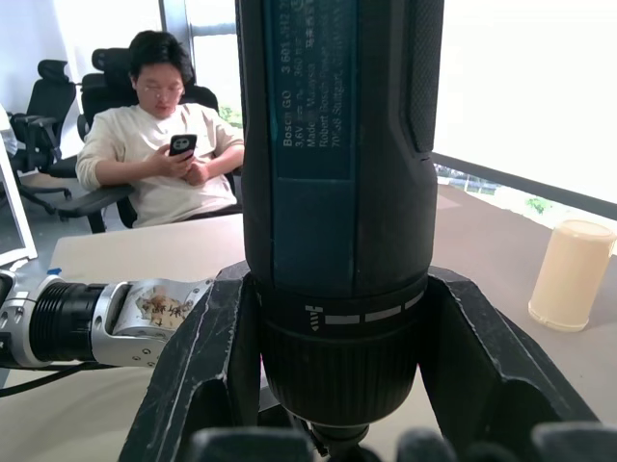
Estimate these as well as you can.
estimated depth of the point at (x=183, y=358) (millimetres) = 60
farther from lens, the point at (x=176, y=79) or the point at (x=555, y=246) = point at (x=176, y=79)
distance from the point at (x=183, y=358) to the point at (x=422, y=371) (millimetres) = 56
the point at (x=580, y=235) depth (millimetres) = 403
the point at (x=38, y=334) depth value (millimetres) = 246
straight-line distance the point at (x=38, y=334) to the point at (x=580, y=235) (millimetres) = 496
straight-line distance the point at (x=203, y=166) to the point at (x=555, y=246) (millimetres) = 1133
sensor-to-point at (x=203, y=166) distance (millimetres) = 1325
